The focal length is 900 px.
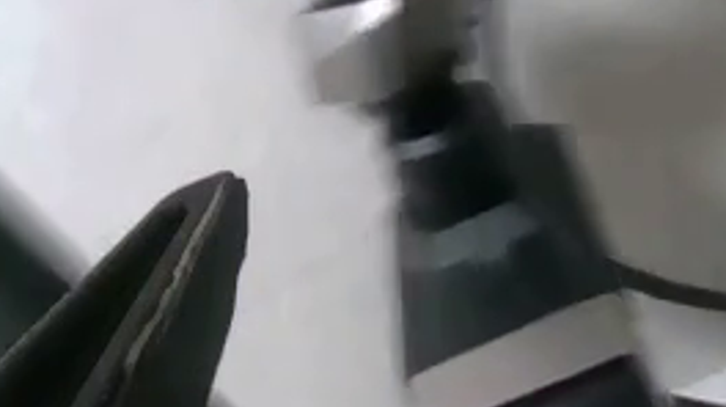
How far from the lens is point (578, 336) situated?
46.0 cm

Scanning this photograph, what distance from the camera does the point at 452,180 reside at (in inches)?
20.41

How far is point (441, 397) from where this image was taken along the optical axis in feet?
1.589

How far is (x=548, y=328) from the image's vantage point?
1.548 ft

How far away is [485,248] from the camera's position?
519 mm

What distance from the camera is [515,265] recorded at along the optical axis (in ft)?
1.650

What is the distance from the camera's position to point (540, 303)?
1.584ft

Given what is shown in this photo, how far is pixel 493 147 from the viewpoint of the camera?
521 mm
